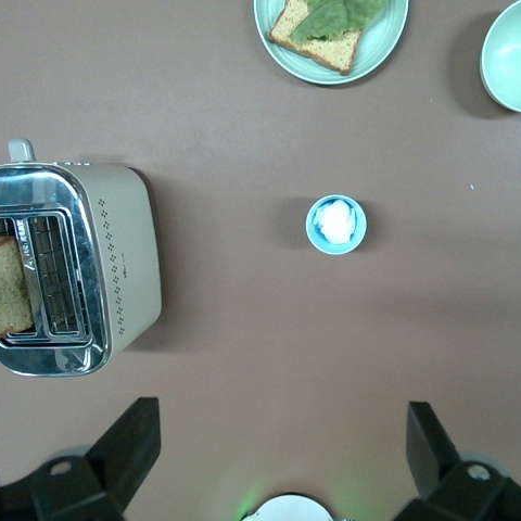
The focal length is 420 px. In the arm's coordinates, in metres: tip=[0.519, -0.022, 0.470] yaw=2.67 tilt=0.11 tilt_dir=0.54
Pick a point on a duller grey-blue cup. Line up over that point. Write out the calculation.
Duller grey-blue cup: at (334, 226)
Where the gripper would land: (321, 250)
Gap right in the image ≈ 0.019 m
Gap up in the image ≈ 0.038 m
Image right, in the arm's axes = (cos(yaw), sin(yaw)) = (cos(2.67), sin(2.67)) = (-0.891, 0.454)
Image up, in the arm's axes = (-sin(yaw), cos(yaw)) = (-0.454, -0.891)
Move = gap right * image right + gap up * image up = 0.019 * (-0.891, 0.454) + 0.038 * (-0.454, -0.891) = (-0.034, -0.025) m
New position = tip + move = (0.519, -0.022) + (-0.034, -0.025) = (0.485, -0.047) m
Distance to move = sqrt((-0.034)^2 + (-0.025)^2) = 0.042 m
Lined up already (within 0.02 m)? 0.042 >= 0.02, so no
